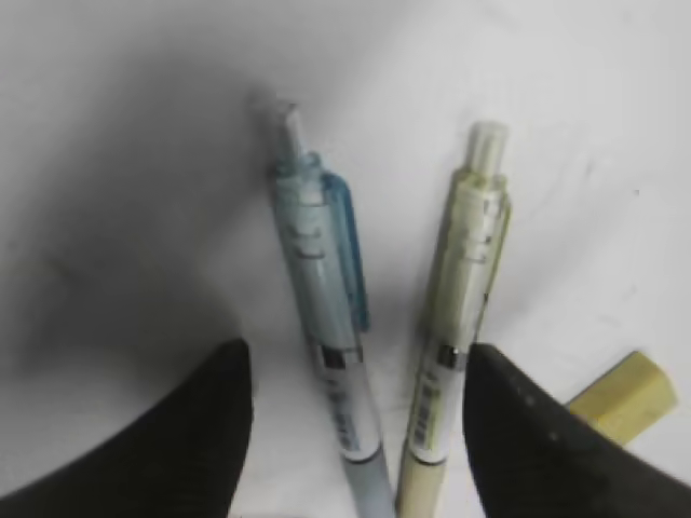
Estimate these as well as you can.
Hey, which is nearer the camera, the spot at pixel (168, 428) or the cream pen near (460, 313)? the spot at pixel (168, 428)
Please report the distance between the lens and the blue pen near (323, 325). I need it in m. Round it. 0.11 metres
If I drew a straight line from the spot at pixel (165, 71) to the cream pen near (460, 313), how long would it be? I need it in m. Round it. 0.08 metres
Please report the distance between the lens and the spot at pixel (118, 152). I need it in m. Round it. 0.09 metres
The spot at pixel (368, 348) — depth? I need it in m. Round it. 0.13 metres
What is the distance between the camera and the spot at pixel (515, 435)? I need it in m. Round it. 0.09 metres
